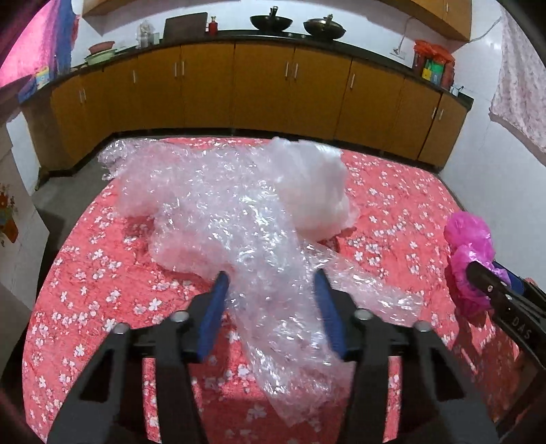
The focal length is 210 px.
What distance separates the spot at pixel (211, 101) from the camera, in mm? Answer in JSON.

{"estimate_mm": 1244}

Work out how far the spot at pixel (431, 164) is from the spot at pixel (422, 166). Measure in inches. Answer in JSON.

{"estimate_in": 4.4}

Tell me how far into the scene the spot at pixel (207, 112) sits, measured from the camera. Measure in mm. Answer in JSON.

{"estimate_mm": 1303}

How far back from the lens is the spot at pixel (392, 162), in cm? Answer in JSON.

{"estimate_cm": 31.8}

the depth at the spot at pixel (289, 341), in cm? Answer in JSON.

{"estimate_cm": 10.0}

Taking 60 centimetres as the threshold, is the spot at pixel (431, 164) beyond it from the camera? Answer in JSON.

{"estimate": true}

